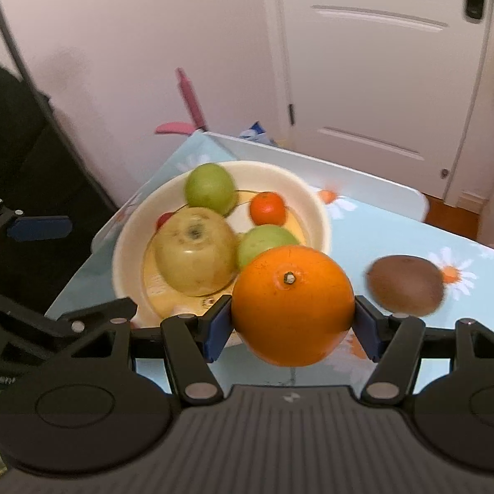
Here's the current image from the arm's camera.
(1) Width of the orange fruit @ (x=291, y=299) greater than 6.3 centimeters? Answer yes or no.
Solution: no
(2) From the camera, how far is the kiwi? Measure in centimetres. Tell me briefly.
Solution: 22.4 centimeters from the camera.
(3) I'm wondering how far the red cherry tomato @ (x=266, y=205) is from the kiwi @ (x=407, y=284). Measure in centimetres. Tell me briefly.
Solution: 14.1 centimeters or so.
